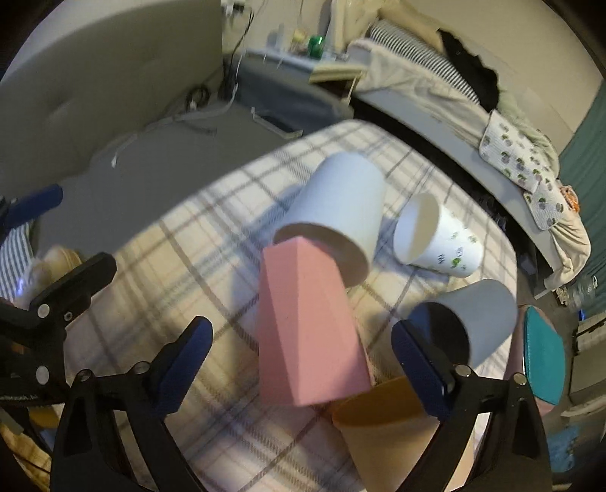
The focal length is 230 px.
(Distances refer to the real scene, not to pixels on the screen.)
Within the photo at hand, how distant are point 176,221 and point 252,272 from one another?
0.287 feet

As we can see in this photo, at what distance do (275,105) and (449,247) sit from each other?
0.70 meters

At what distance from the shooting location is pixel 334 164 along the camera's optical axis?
0.18m

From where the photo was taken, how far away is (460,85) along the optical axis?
0.81 meters

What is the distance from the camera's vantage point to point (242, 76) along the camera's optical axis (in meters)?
0.62

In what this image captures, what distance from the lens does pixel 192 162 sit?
0.50 meters

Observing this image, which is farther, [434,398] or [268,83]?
[268,83]

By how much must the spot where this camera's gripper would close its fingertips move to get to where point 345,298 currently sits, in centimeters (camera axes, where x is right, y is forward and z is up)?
(2.3, 0.2, 1.1)

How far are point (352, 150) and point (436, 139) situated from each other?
1047 mm

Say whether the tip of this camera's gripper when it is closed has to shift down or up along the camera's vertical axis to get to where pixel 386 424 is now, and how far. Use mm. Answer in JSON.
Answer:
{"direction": "down", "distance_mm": 40}

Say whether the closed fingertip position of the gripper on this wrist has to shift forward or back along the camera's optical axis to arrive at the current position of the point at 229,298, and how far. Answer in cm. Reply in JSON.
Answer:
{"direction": "forward", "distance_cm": 3.8}

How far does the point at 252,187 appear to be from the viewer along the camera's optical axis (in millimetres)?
228

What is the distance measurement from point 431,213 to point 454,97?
3.911ft

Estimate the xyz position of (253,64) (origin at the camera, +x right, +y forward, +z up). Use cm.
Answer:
(-17.0, 60.1, 65.9)

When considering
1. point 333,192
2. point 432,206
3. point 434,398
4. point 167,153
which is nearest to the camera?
point 434,398

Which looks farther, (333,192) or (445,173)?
(445,173)

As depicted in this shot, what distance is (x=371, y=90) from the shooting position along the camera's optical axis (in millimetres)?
1041

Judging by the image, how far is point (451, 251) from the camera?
0.18m

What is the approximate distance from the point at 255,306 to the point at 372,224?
10.3cm

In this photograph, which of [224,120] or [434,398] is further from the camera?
[224,120]

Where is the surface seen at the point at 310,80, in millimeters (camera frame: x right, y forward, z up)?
(29, 734, 688)

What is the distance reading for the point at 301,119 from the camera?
623 millimetres

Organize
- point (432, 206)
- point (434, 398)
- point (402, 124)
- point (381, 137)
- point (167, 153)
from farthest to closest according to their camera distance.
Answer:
1. point (402, 124)
2. point (167, 153)
3. point (381, 137)
4. point (432, 206)
5. point (434, 398)

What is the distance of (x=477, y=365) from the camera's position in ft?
0.39

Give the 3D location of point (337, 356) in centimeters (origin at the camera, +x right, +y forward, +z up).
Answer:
(1.6, 10.3, -4.9)

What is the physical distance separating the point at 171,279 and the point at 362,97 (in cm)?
139.0

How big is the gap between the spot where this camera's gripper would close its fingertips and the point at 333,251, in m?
0.05
